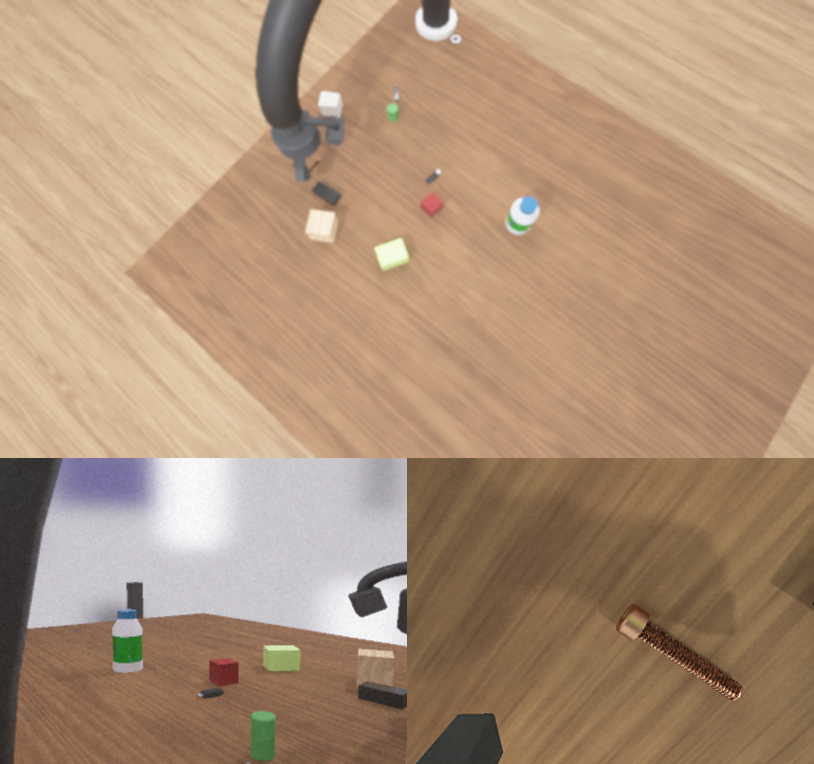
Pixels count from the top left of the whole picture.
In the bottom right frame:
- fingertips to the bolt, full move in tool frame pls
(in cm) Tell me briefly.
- Move the gripper 0.3 centimetres to the right, 0.5 centimetres up and 2.8 centimetres forward.
